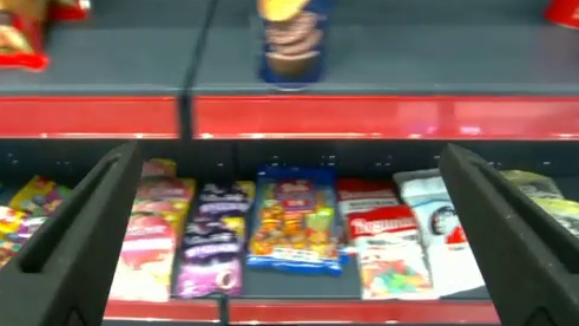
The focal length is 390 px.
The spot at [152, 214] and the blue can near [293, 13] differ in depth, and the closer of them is the blue can near [293, 13].
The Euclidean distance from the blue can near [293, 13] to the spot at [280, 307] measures 49.5 centimetres.
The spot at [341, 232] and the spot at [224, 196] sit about 24.2 centimetres from each other.
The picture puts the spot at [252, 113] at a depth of 36.2 centimetres.
